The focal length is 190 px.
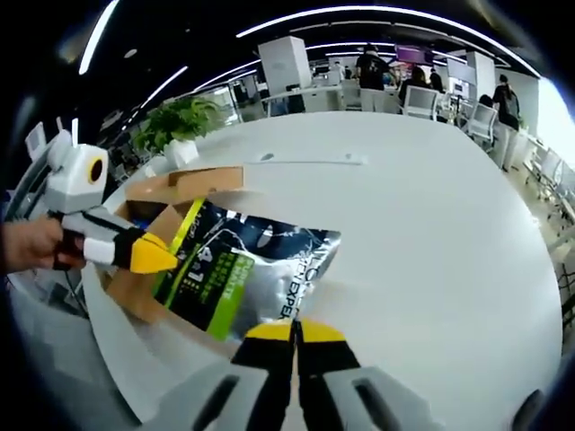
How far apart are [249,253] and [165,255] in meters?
0.080

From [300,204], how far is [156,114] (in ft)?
2.098

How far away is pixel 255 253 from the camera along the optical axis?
16.1cm

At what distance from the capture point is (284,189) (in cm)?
34.0

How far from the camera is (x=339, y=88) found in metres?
2.316

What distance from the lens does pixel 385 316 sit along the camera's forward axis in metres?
0.153

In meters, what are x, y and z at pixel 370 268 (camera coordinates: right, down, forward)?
(0.083, 0.041, 0.195)

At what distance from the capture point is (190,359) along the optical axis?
0.492 ft

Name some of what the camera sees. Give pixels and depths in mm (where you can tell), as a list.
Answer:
- open shoe box (171,193)
- silver-and-green pouch (243,274): 152 mm

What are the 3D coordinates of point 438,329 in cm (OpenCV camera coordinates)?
(13.8, 9.5, 12.4)

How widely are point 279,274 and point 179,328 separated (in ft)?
0.519

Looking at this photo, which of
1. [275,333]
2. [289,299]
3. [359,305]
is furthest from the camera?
[359,305]

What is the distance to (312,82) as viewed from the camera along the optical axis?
156.73 inches

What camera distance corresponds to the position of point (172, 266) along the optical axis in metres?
0.146

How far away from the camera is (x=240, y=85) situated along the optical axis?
4.588 meters

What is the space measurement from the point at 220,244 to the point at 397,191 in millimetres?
273

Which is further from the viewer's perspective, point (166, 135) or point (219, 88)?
point (219, 88)

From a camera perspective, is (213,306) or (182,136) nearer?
(213,306)
